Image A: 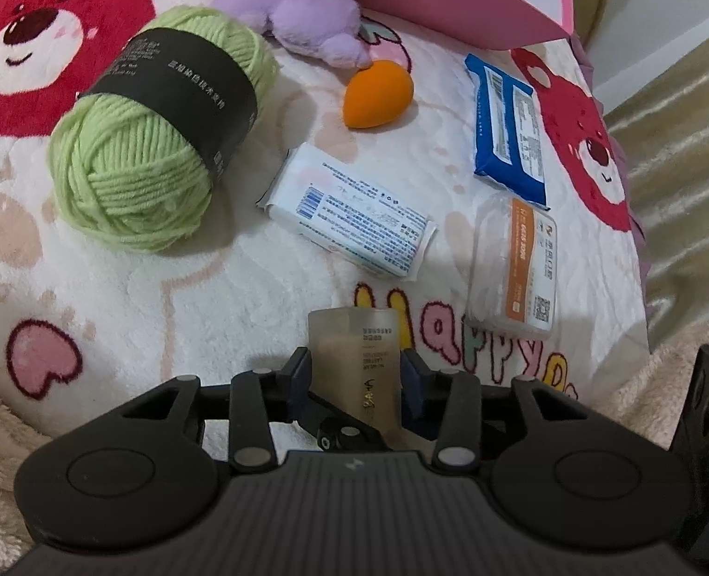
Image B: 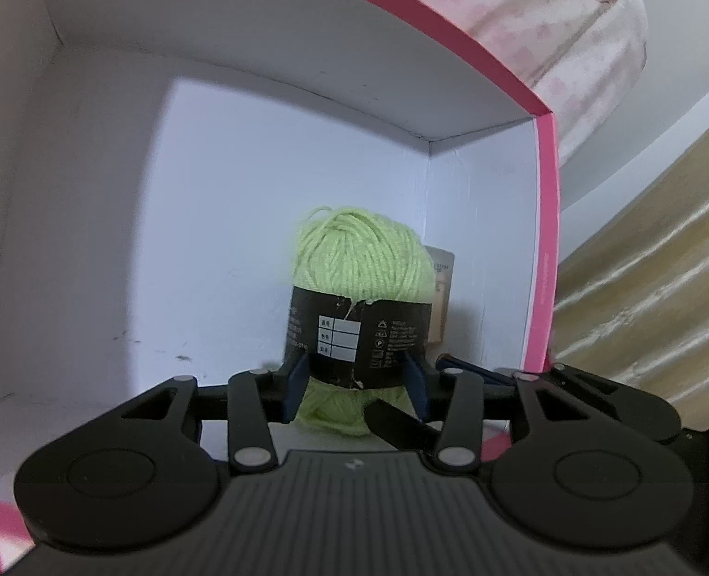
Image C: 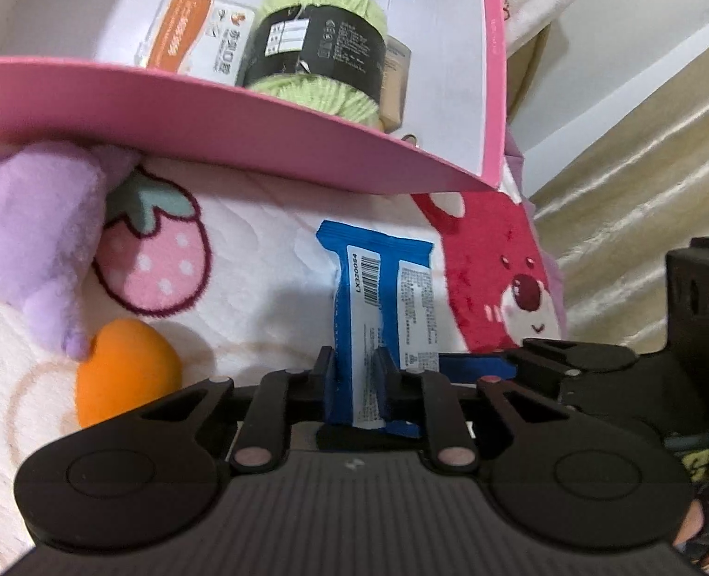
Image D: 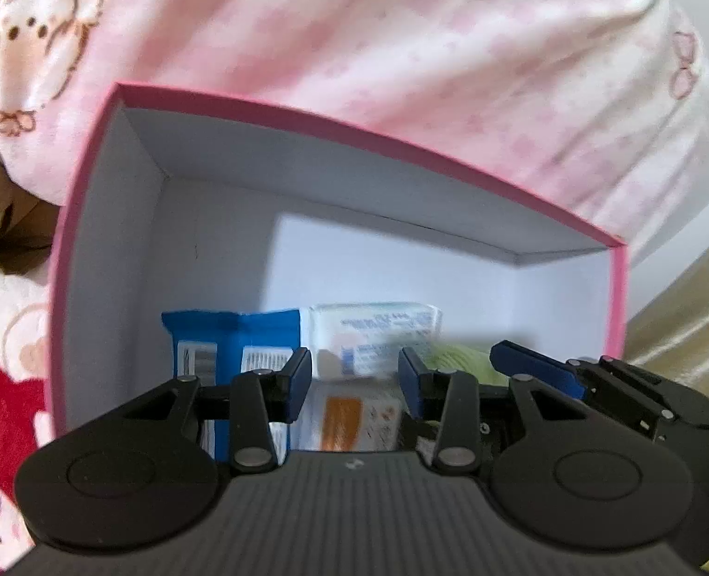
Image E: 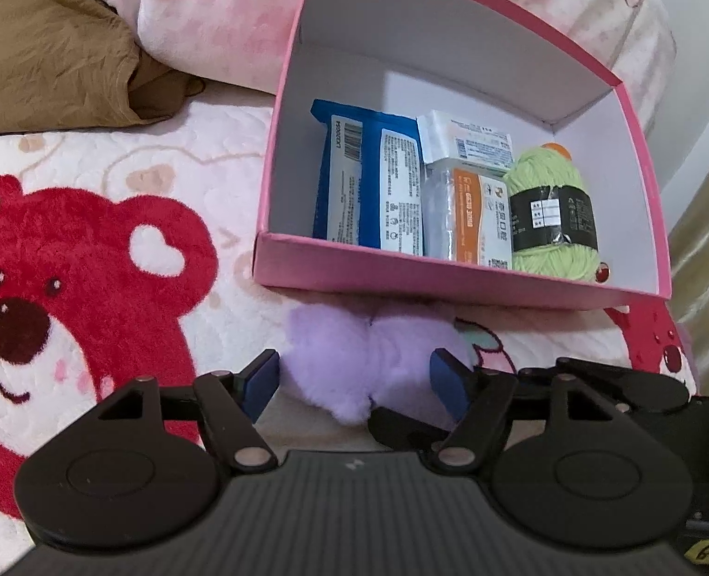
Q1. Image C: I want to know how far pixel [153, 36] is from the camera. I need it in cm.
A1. 13.2

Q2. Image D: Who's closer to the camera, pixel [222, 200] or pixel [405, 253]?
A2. pixel [222, 200]

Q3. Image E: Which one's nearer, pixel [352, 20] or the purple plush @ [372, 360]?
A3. purple plush @ [372, 360]

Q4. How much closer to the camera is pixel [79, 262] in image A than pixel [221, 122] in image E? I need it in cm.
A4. 11.4

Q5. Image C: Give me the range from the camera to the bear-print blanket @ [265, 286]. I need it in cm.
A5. 16.2

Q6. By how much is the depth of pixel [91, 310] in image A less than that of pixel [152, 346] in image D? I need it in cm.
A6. 5.2

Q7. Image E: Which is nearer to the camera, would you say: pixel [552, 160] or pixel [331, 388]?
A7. pixel [331, 388]

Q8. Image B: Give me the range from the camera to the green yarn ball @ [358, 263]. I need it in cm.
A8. 15.3

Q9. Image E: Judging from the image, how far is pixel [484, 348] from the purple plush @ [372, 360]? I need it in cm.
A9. 9.4

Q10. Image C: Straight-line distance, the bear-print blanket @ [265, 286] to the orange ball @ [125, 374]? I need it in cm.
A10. 7.9

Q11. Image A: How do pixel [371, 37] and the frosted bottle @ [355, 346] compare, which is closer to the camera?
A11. frosted bottle @ [355, 346]

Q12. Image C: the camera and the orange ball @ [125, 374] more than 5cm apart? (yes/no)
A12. yes

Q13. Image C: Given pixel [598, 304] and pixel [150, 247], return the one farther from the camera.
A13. pixel [598, 304]

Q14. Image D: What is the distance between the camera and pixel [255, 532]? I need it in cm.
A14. 4.3

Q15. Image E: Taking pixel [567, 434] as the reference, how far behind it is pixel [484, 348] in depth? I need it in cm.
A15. 15.0

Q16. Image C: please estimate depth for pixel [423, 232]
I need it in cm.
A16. 23.6

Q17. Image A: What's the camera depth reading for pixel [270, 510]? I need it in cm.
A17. 4.9

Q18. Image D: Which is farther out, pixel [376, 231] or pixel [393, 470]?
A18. pixel [376, 231]

